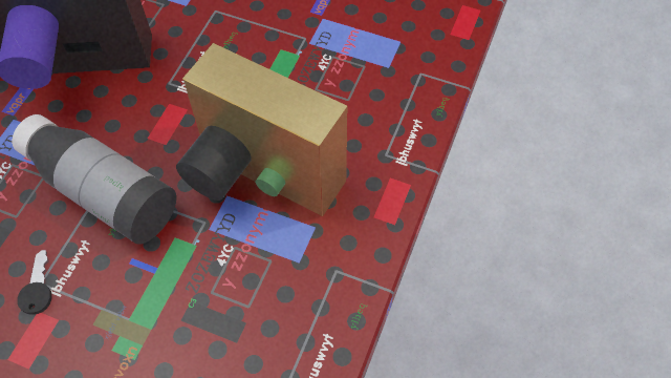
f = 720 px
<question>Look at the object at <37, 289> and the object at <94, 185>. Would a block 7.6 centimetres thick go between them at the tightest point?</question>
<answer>Nope.</answer>
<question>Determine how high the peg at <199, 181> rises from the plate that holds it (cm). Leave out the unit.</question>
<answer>3.3</answer>
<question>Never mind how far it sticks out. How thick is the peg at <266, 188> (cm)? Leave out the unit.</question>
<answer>1.7</answer>
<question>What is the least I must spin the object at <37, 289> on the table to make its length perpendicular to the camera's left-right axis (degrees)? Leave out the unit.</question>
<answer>9</answer>
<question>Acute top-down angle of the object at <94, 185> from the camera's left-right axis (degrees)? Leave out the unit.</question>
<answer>34</answer>
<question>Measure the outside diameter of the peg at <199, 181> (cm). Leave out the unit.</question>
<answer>3.7</answer>
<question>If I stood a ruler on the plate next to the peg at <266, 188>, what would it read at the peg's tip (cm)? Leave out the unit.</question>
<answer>1.0</answer>
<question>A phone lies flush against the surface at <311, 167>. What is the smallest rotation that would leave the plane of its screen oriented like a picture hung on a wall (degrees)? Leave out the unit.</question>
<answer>0</answer>
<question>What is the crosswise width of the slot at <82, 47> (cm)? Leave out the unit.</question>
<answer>1.1</answer>
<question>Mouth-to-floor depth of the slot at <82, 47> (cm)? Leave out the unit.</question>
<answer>0.8</answer>
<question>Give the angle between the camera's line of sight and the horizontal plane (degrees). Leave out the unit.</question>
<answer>60</answer>
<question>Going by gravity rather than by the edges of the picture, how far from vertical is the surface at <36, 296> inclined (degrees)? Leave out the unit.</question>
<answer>90</answer>
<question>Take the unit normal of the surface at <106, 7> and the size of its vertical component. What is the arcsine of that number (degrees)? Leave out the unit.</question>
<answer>0</answer>
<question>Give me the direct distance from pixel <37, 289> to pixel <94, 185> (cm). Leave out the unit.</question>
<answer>7.7</answer>
